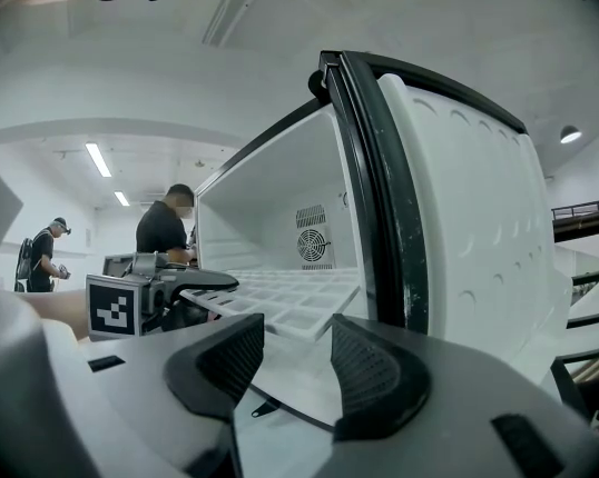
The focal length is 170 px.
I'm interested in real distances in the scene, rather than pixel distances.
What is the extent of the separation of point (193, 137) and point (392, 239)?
1743 millimetres

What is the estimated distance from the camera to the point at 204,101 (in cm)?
111.7

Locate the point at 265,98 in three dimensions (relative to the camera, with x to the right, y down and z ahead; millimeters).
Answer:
(-380, -1571, 1521)

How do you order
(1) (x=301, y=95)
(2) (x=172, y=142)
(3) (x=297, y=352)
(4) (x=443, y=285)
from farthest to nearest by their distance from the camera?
(2) (x=172, y=142) > (1) (x=301, y=95) > (3) (x=297, y=352) > (4) (x=443, y=285)

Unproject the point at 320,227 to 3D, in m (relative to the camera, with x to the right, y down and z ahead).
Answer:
(0.048, -0.027, 0.392)

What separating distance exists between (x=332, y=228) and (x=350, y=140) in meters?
0.276

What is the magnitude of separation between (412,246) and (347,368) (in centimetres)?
7.7

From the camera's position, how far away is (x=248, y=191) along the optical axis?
34.3cm

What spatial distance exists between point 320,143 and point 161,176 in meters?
4.311

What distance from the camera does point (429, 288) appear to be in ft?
0.287

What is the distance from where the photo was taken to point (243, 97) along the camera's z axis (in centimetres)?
135.7

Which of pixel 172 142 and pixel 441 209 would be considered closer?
pixel 441 209

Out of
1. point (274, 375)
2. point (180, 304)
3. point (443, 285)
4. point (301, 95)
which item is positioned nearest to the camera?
point (443, 285)

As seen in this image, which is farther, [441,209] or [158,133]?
[158,133]

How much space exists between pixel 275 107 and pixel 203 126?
2.984ft

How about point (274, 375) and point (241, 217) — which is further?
point (241, 217)

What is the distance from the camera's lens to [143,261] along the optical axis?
0.149m

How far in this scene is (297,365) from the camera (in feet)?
0.988

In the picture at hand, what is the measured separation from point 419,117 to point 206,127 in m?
1.634

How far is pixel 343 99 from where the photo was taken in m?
0.100

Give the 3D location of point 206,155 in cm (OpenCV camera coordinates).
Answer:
(-180.9, -162.4, 280.9)

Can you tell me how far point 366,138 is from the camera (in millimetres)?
94

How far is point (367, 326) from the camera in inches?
3.12
